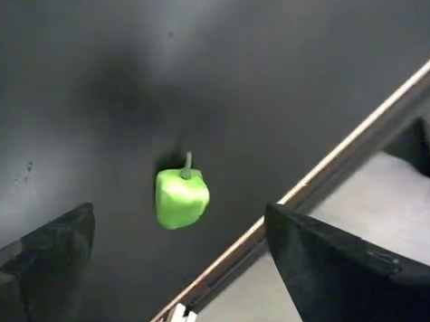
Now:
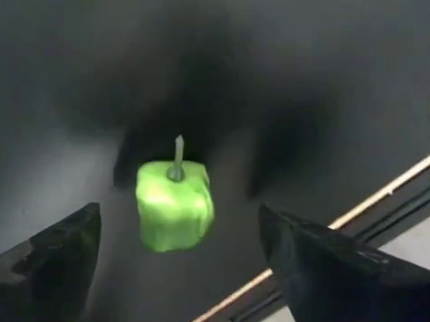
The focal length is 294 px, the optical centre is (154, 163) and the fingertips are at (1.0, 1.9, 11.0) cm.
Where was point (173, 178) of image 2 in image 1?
[184, 177]
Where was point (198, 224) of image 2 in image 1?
[200, 207]
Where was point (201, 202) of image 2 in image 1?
[202, 191]
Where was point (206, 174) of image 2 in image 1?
[204, 172]
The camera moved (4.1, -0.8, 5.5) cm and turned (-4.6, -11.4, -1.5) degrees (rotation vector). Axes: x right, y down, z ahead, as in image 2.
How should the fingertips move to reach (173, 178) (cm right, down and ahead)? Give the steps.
In image 1: (184, 177)
Lens distortion: small
Without the rotation = (184, 177) rotated by (4.6, 11.4, 1.5) degrees = (245, 155)
Disparity in x = 245 - 173 = 72 px
Pixels from centre = 245 - 154 = 91 px
Depth = (focal length * move right - pixels from centre * move ahead) / disparity = (294 * 4.1 - 91 * 5.5) / 72 = (1205.4 - 500.5) / 72 = 704.9 / 72 = 9.8 cm
Right of the camera = (x - centre x) * depth / focal length = (173 - 154) * 9.8 / 294 = 0.6 cm
Down from the camera = (y - centre y) * depth / focal length = (178 - 163) * 9.8 / 294 = 0.5 cm
From the fingertips = (right, down, depth) - fingertips = (0.6, 0.5, 9.8) - (1.0, 1.9, 11.0) = (-0.4, -1.4, -1.2) cm
Would closing now pinch that exact spot? maybe
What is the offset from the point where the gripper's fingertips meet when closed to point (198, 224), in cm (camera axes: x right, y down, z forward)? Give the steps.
In image 1: (200, 207)
Lens distortion: small
Without the rotation = (200, 207) rotated by (4.6, 11.4, 1.5) degrees = (261, 187)
Disparity in x = 261 - 198 = 63 px
Pixels from centre = 261 - 154 = 107 px
Depth = (focal length * move right - pixels from centre * move ahead) / disparity = (294 * 4.1 - 107 * 5.5) / 63 = (1205.4 - 588.5) / 63 = 616.9 / 63 = 9.8 cm
Right of the camera = (x - centre x) * depth / focal length = (198 - 154) * 9.8 / 294 = 1.5 cm
Down from the camera = (y - centre y) * depth / focal length = (224 - 163) * 9.8 / 294 = 2.0 cm
From the fingertips = (right, down, depth) - fingertips = (1.5, 2.0, 9.8) - (1.0, 1.9, 11.0) = (0.5, 0.1, -1.2) cm
Would closing now pinch that exact spot? yes
